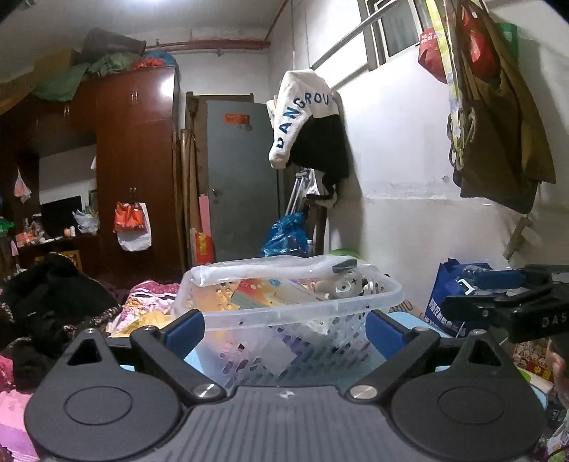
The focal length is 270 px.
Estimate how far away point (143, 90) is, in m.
1.903
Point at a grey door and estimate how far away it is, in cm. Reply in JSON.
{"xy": [242, 178], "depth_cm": 269.7}
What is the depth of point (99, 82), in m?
1.719
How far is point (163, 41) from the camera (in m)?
2.134
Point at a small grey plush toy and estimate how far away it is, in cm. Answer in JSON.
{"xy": [343, 284], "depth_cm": 35.1}
